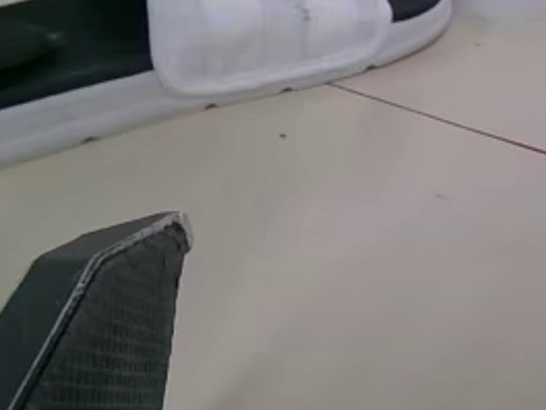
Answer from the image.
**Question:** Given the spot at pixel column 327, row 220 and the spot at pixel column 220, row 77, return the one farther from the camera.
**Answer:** My answer is the spot at pixel column 220, row 77.

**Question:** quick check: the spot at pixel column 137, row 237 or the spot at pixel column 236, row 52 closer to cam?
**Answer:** The spot at pixel column 137, row 237 sits closer.

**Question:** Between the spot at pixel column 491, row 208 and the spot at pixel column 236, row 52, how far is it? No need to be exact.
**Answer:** They're about 0.12 m apart.

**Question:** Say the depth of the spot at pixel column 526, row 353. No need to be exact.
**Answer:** I'd say 0.22 m.

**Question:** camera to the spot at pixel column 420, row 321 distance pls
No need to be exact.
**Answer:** Approximately 0.23 m.

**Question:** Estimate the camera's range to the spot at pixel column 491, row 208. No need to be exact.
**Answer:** I'd estimate 0.27 m.

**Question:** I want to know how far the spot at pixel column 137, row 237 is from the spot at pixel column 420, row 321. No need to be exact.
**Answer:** Close to 0.16 m.

